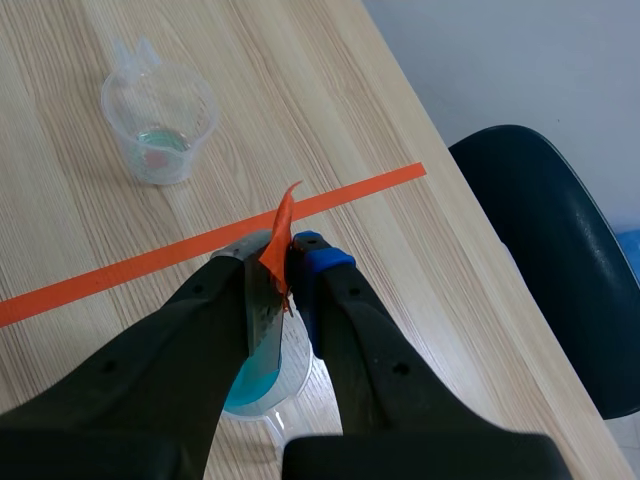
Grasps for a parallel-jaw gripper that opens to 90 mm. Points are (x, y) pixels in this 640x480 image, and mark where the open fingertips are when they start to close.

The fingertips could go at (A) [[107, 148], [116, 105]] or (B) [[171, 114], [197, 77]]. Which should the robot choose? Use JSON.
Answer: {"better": "B", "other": "finger_hits_object"}

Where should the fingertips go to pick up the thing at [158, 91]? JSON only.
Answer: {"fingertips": [[160, 134], [190, 68]]}

